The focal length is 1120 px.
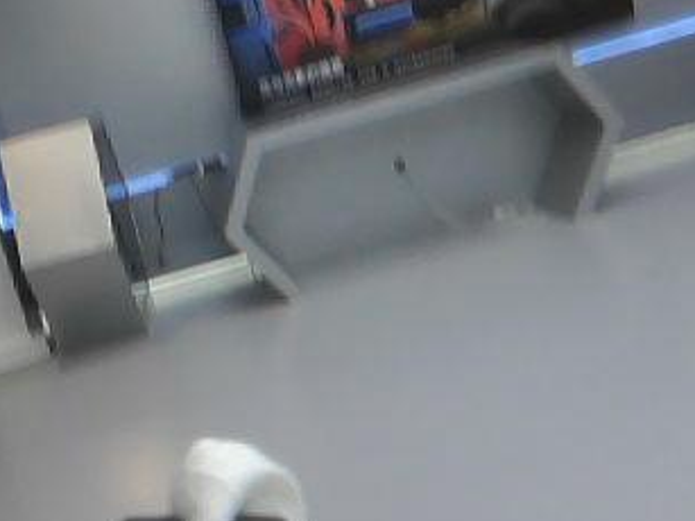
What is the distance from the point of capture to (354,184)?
193.44 inches

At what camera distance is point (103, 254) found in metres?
4.804

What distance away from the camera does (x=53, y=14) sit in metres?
4.712

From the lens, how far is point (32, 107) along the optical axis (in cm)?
478.9

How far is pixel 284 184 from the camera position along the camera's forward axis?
4866mm

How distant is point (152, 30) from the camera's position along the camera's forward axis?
4.770 m
